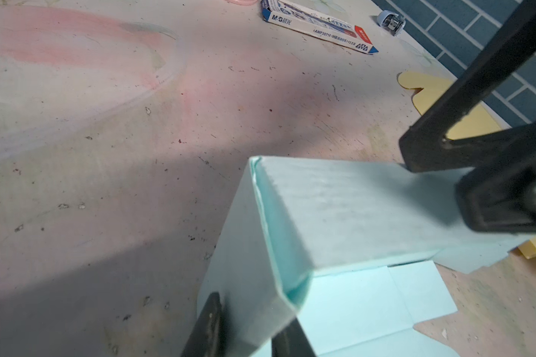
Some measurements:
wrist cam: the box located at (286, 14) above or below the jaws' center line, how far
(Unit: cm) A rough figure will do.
9 cm up
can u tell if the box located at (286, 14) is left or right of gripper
right
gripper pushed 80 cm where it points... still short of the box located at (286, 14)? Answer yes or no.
no
